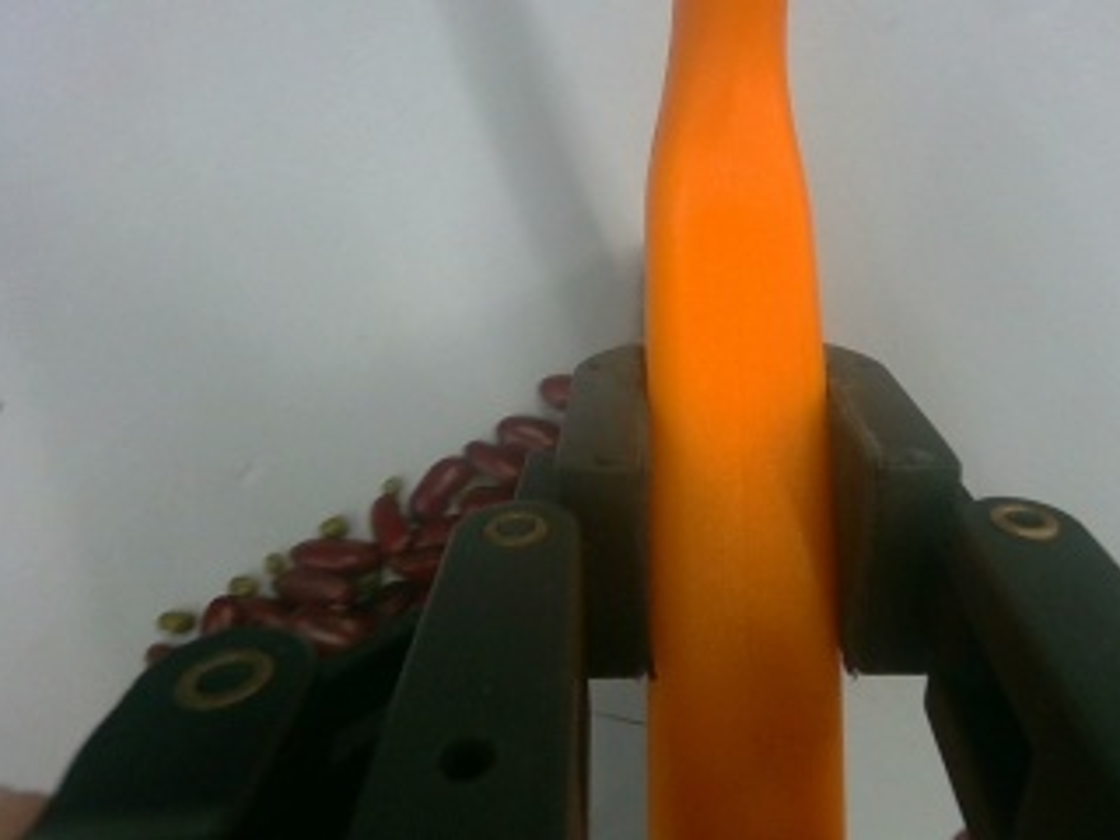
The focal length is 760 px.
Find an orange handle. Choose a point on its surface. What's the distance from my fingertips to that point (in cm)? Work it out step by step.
Where the fingertips would meet: at (727, 464), depth ≈ 11.2 cm
Orange handle: at (743, 691), depth ≈ 8.3 cm
Forward = object depth − fingertip depth = 8.3 − 11.2 = -2.9 cm
Right of the fingertips ≈ 0.0 cm
Down from the fingertips ≈ 2.3 cm
Total distance = √(forward² + right² + down²) = √((-2.9)² + 0.0² + 2.3²) = 3.7 cm
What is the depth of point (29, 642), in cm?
13.4
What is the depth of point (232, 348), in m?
0.151
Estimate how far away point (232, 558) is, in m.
0.142
